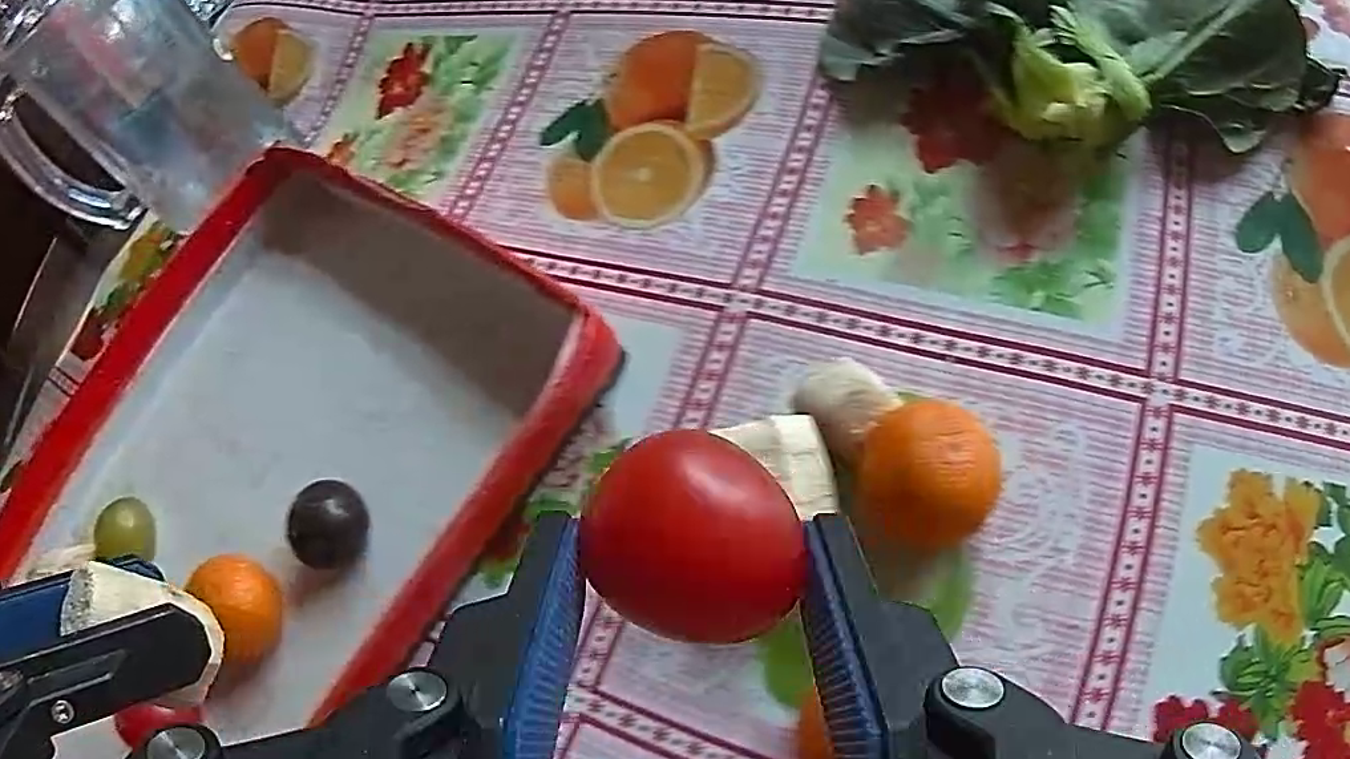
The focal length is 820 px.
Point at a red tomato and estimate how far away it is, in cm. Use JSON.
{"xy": [695, 535], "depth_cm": 10.8}
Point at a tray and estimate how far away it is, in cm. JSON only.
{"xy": [467, 235], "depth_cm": 25.1}
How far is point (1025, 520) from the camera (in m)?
0.188
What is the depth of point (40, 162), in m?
0.296
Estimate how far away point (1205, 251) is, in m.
0.204
